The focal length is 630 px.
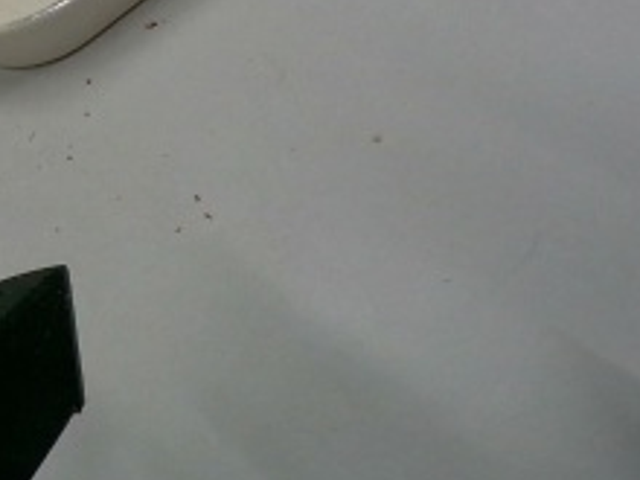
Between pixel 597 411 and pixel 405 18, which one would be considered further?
pixel 405 18

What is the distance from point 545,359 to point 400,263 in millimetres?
34

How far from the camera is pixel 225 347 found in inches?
5.02

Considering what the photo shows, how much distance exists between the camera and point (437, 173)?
143 millimetres

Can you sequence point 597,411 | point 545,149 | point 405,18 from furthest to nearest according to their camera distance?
point 405,18 → point 545,149 → point 597,411

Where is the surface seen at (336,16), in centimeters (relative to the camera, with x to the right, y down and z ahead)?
(0.5, -6.2, 17.4)

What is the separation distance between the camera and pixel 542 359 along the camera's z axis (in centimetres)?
11.8

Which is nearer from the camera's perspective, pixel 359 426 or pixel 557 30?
pixel 359 426

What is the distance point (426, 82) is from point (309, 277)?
2.37 inches

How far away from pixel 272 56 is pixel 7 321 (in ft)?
0.377

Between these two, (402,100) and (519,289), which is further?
(402,100)

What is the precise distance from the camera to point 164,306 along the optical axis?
13.4 cm

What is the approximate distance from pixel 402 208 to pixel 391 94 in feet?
0.111

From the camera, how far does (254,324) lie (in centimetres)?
12.9

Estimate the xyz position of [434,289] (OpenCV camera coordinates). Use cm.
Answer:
(2.3, 1.0, 12.8)

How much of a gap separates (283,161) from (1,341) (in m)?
0.089

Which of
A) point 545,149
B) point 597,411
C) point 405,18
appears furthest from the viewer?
point 405,18

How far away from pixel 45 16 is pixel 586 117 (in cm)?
13.6

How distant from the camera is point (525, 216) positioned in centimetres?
13.4

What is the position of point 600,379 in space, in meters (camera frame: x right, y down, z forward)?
(0.051, 0.025, 0.114)

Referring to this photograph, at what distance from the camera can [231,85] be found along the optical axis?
0.544ft

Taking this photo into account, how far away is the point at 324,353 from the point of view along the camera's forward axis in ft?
0.408

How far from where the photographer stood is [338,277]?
0.434 feet
